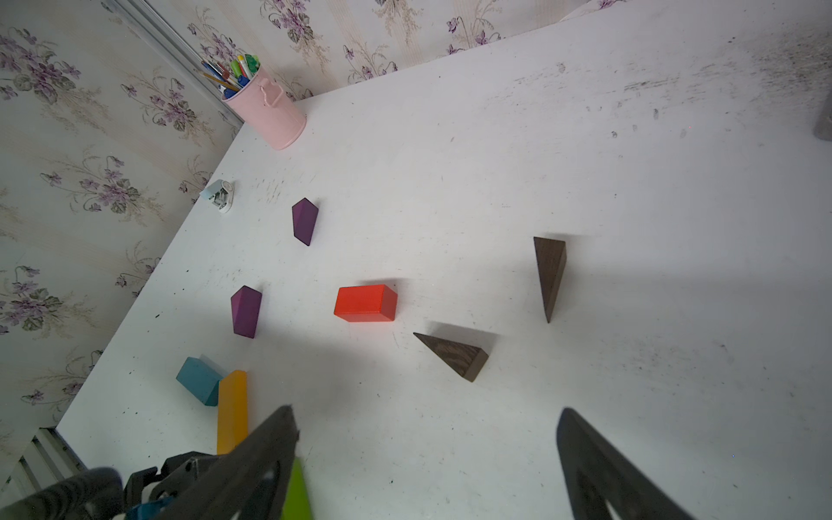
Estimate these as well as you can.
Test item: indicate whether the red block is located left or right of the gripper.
Left.
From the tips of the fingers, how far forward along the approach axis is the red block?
Something like 186mm.
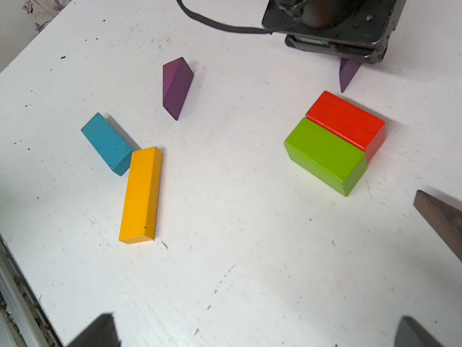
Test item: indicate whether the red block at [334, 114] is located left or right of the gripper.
Right.
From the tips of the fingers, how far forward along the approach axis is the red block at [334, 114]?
Something like 192mm.
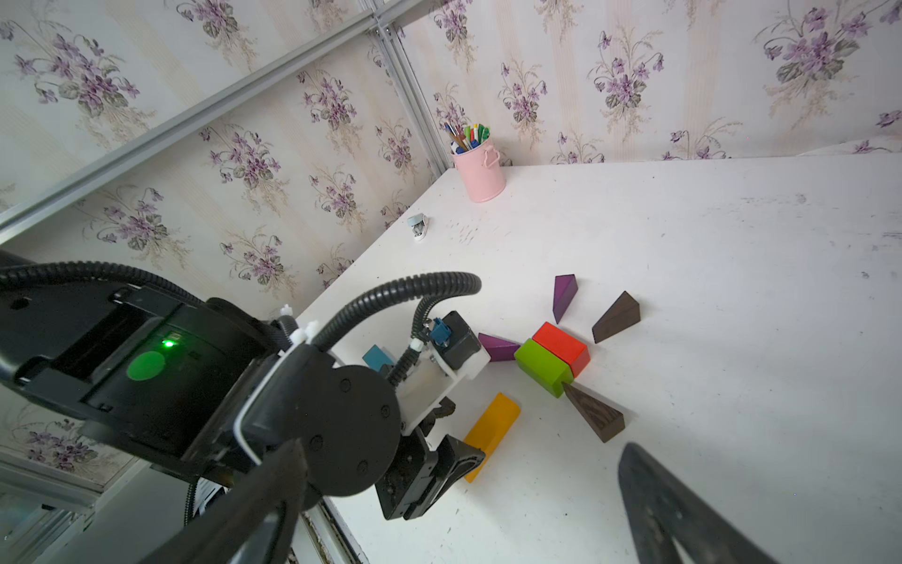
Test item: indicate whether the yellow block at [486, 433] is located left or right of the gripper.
Right.
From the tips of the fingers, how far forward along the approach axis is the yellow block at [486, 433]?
Something like 181mm.
